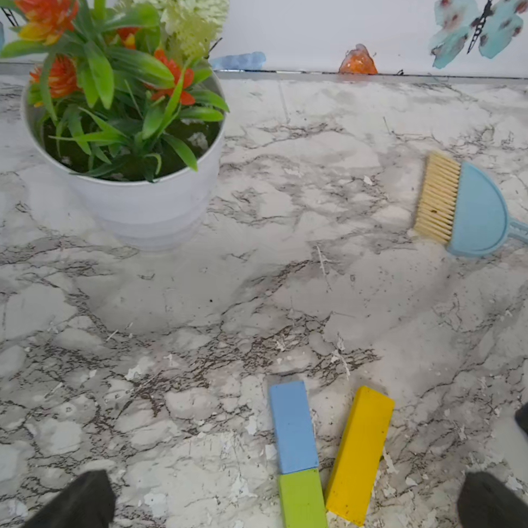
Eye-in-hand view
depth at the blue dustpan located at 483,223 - 0.40 m
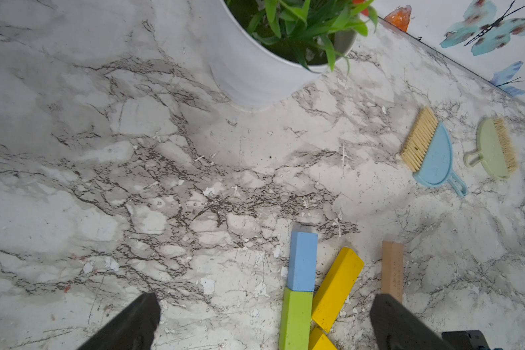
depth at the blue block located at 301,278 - 0.25 m
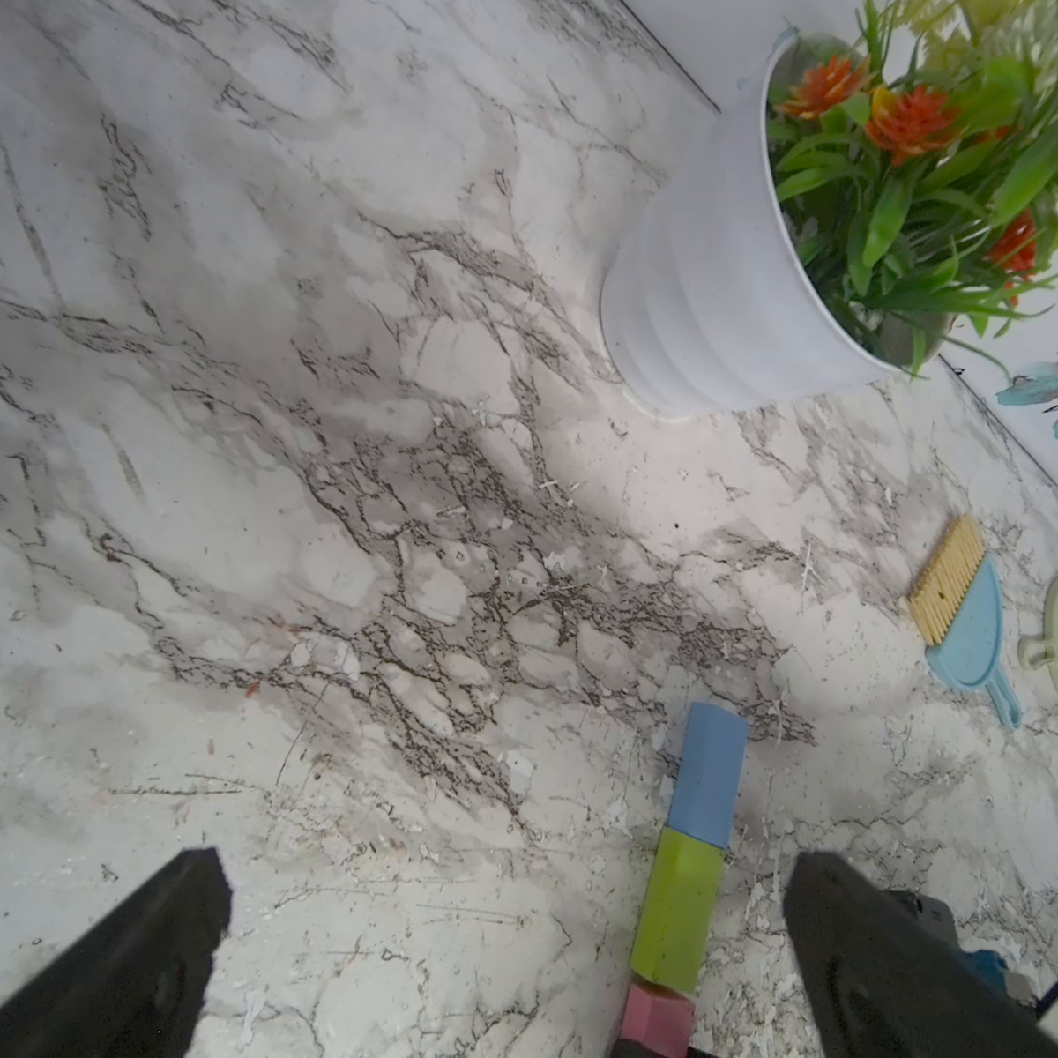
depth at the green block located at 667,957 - 0.27 m
